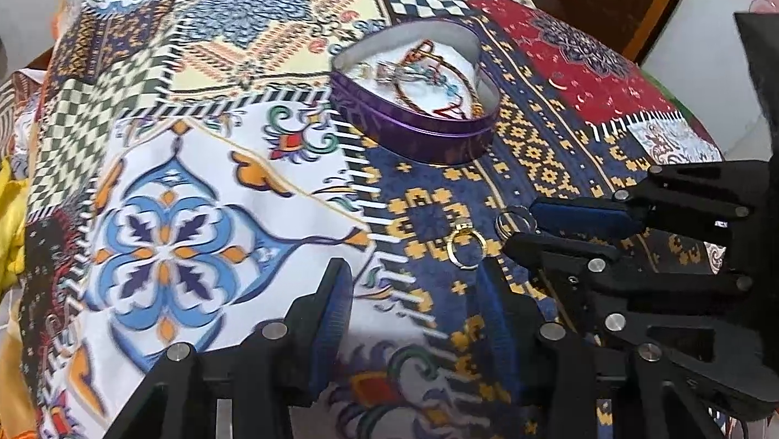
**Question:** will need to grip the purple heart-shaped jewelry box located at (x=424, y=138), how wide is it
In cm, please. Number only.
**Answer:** 8.5

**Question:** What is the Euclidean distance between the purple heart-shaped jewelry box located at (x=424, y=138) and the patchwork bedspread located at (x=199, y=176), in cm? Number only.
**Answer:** 11.6

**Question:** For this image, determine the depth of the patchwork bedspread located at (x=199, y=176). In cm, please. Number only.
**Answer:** 14.0

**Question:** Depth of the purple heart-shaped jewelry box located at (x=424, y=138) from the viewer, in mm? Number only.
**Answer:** 170

